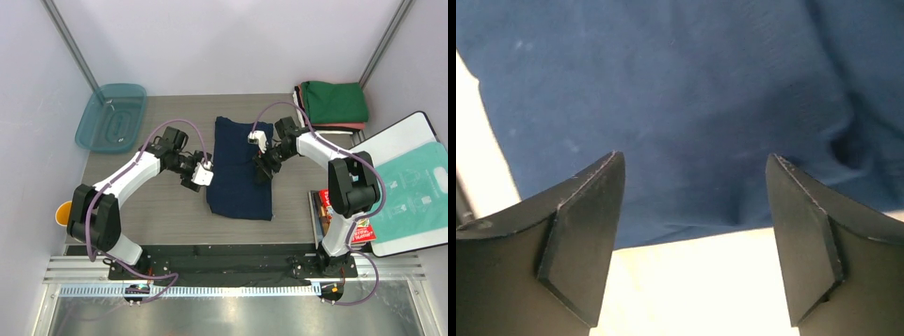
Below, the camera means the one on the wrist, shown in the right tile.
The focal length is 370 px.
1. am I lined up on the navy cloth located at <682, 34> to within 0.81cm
No.
